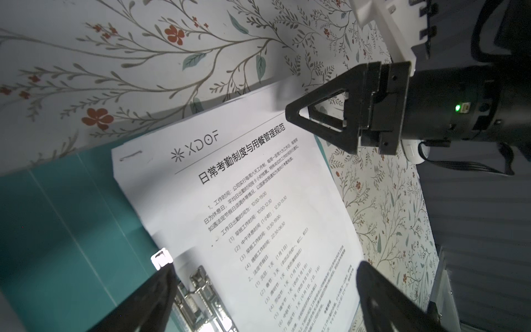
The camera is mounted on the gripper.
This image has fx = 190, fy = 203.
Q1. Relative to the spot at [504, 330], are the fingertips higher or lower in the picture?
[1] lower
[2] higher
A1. 2

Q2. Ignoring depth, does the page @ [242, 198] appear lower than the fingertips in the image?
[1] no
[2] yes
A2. 1

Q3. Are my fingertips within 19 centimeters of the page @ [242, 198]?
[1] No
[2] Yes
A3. 2

